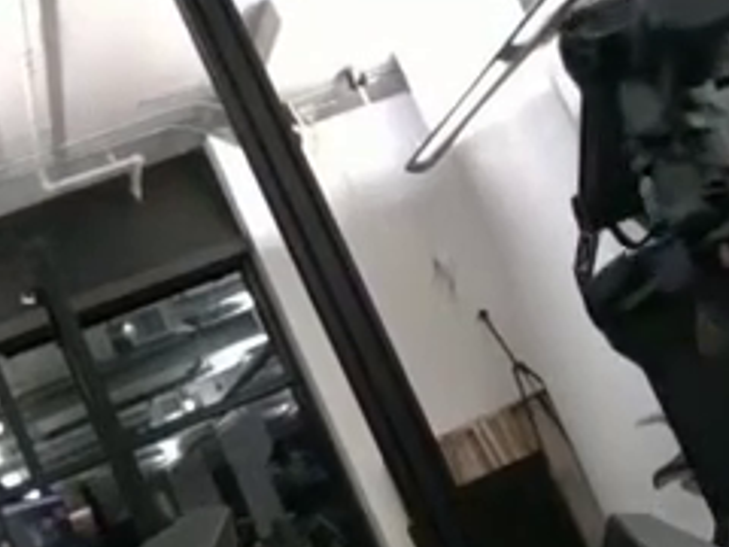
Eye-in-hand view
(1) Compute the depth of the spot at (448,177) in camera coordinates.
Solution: roughly 5463mm
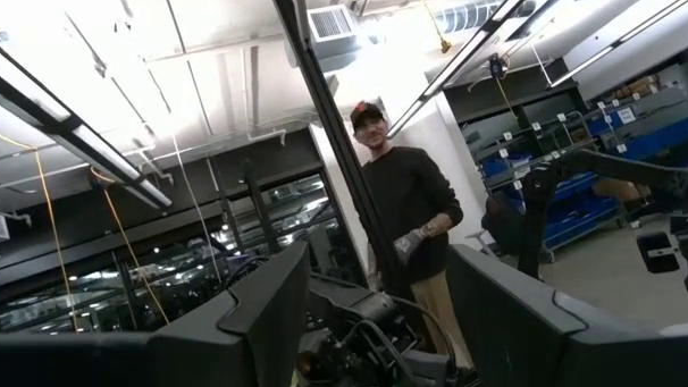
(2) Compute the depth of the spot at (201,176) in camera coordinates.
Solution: roughly 5153mm
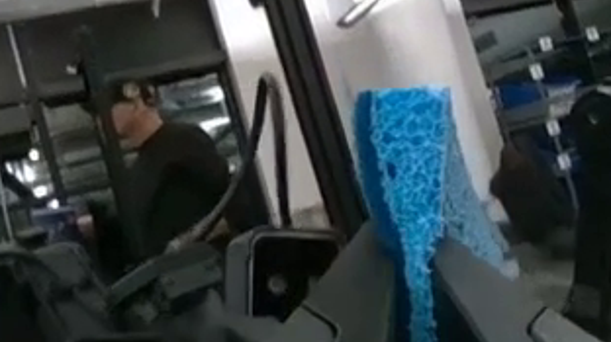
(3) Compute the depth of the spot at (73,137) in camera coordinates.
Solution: roughly 4836mm
